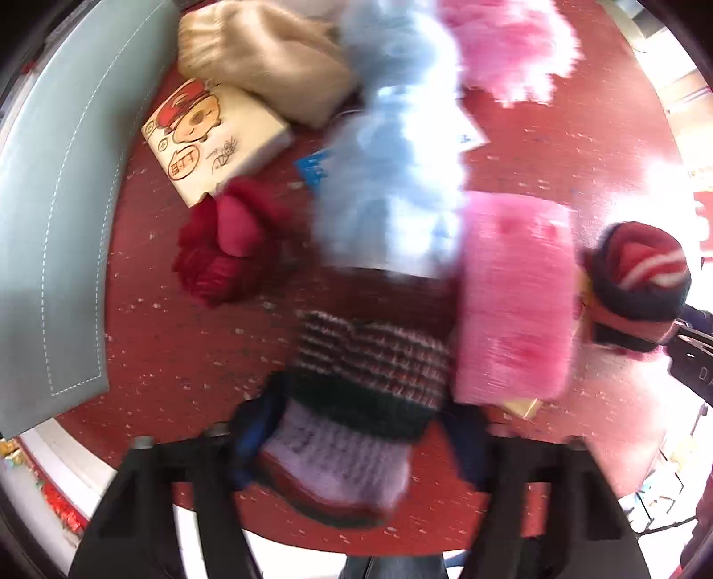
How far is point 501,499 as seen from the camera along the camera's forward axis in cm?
4.6

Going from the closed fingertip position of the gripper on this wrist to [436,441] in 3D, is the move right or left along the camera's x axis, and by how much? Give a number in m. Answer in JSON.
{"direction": "right", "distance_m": 0.039}

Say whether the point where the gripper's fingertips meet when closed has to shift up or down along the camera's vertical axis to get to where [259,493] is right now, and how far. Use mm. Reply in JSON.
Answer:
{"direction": "down", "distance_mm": 73}

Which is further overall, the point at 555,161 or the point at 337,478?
the point at 555,161

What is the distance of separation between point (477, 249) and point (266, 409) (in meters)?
0.086

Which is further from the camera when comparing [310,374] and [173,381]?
[173,381]

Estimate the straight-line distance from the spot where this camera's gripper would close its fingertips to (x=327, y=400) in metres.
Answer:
0.049

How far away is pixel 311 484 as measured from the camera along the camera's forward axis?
0.242 ft

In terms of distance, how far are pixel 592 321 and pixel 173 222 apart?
23.7 cm

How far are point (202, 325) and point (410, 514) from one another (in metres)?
0.154

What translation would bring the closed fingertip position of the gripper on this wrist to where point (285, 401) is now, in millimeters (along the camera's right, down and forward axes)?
(-26, 0, -38)

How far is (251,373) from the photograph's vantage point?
0.384 feet

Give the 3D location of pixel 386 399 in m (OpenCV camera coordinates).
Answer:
(0.008, 0.028, 0.078)

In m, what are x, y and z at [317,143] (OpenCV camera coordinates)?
(-0.019, -0.074, 0.110)

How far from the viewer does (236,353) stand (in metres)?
0.116

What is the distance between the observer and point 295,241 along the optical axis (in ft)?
0.373

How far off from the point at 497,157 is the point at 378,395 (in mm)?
125

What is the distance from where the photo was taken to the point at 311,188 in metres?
0.111

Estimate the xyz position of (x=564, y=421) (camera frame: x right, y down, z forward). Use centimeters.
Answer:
(12.6, 7.2, 12.3)

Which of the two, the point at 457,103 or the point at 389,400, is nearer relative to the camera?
the point at 389,400

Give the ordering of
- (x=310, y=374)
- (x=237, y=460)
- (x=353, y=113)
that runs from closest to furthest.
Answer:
1. (x=237, y=460)
2. (x=310, y=374)
3. (x=353, y=113)

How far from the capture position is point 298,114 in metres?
0.106

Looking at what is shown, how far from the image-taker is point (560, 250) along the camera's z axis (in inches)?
2.66

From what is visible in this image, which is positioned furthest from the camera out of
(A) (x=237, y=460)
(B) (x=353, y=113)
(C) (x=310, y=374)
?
(B) (x=353, y=113)

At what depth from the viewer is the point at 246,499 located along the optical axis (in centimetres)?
12.2

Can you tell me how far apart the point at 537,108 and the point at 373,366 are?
17.7 centimetres
